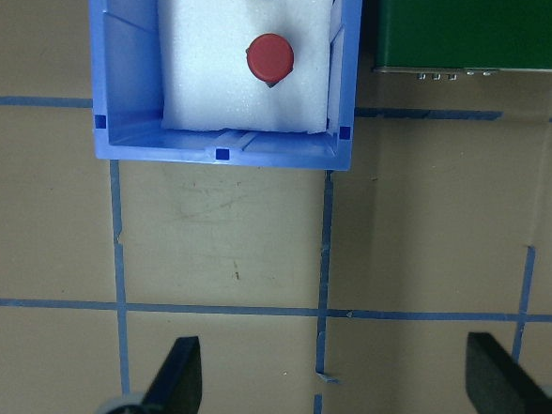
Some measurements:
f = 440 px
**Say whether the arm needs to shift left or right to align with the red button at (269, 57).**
Left

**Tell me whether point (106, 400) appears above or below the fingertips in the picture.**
Below

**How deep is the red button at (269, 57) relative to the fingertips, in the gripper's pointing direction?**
Approx. 20.9 centimetres

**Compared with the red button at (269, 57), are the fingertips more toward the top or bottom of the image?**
Bottom

